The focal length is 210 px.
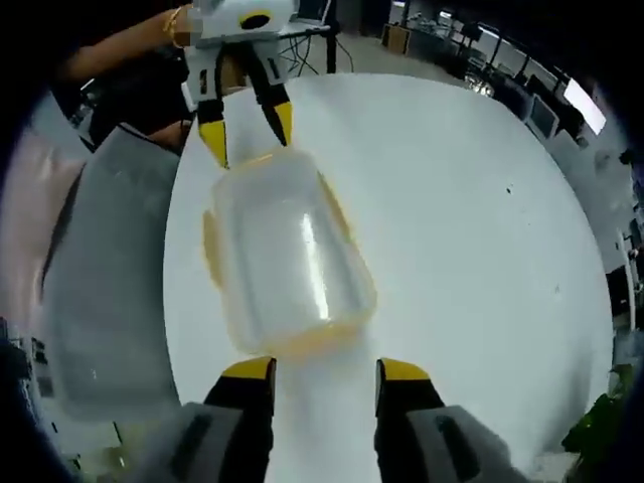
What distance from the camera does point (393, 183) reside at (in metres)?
0.269

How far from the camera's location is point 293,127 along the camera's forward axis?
12.78 inches

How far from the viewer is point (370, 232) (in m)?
0.242

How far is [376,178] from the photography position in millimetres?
272

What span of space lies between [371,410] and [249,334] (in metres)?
0.151

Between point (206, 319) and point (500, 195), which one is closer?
point (206, 319)

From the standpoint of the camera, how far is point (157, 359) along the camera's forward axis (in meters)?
0.197

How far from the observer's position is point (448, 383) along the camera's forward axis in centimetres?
17.4

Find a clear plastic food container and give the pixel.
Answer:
[287, 257]

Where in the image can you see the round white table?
[483, 253]

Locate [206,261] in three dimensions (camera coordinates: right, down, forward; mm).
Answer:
(-144, 5, 233)

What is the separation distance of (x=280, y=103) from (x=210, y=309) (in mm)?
237

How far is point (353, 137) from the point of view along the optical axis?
0.308 metres

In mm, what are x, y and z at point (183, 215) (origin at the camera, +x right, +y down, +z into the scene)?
(-207, -61, 260)

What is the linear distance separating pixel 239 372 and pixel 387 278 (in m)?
0.180

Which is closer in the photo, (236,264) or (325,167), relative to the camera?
(236,264)

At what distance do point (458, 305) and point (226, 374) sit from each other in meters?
0.239

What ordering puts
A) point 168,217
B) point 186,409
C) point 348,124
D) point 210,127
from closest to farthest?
point 186,409 → point 210,127 → point 168,217 → point 348,124

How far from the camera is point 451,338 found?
193mm
